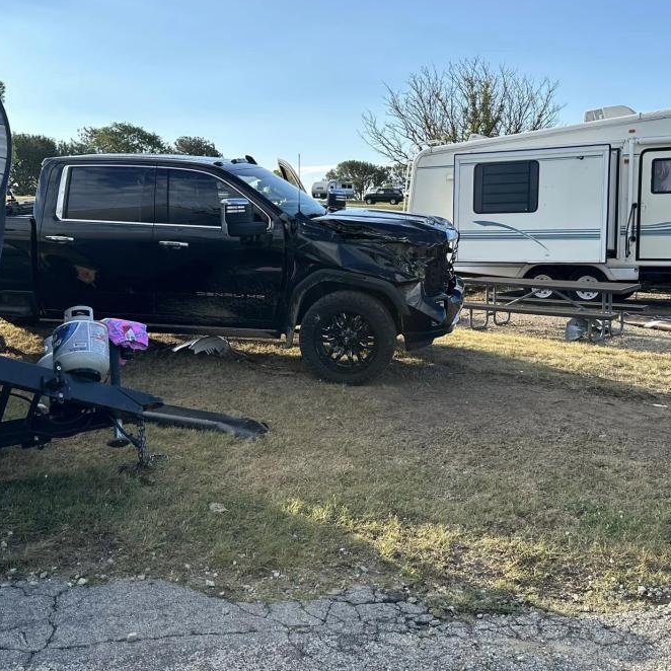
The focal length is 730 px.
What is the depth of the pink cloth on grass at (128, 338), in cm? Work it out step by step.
Opposite edges: (100, 321), (123, 364)
True size ≈ 28.2 cm
Apparent size = √((123 − 100)² + (364 − 321)²) = 49 px
Depth = focal length × true size / apparent size = 730 × 28.2 / 49 = 420.1 cm
